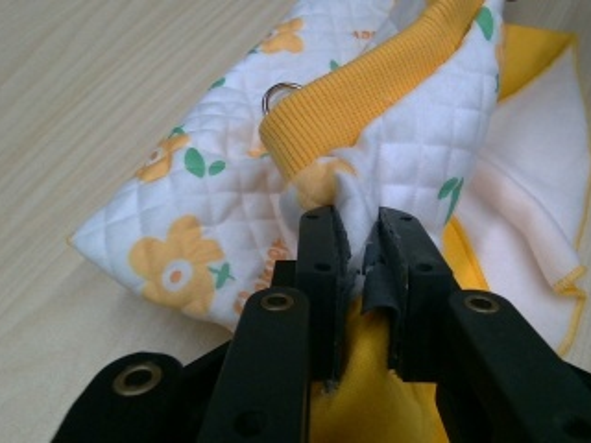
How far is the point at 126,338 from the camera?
0.149 meters

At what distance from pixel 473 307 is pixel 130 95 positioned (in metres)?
0.192

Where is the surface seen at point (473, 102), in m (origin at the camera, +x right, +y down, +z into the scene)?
(0.047, -0.031, 0.102)

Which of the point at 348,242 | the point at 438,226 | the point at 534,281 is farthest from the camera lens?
the point at 534,281

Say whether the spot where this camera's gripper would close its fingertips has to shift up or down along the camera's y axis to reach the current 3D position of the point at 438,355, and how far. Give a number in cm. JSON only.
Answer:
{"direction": "down", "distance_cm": 1.8}

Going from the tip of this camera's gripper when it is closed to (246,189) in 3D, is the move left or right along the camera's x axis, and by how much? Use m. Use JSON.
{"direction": "left", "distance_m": 0.033}

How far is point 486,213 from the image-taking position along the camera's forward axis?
16.6cm

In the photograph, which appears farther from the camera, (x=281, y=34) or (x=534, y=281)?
(x=281, y=34)

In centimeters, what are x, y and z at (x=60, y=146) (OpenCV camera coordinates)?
(-10.6, -3.4, 18.8)

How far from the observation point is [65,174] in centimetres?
18.2

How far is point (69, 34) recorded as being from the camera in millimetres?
223

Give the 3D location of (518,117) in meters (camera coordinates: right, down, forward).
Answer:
(0.109, -0.051, 0.189)

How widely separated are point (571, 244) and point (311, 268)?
0.144m

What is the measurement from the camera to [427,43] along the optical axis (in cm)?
10.1

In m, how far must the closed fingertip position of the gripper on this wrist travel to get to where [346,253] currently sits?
0.023

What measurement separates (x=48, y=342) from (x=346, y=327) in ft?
0.394

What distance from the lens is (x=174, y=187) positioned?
0.131 m

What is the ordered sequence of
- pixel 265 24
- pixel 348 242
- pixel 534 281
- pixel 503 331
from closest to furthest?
1. pixel 503 331
2. pixel 348 242
3. pixel 534 281
4. pixel 265 24

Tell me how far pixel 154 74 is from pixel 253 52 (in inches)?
2.43

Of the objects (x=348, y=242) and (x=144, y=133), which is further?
(x=144, y=133)

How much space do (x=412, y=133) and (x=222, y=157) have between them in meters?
0.069

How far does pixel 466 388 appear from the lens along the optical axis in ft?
0.211

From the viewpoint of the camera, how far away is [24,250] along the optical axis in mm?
165

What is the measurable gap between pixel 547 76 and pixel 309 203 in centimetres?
18.1

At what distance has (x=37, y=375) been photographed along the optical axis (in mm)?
143

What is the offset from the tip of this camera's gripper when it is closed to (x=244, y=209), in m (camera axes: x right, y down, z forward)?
(-0.033, -0.011, 0.020)
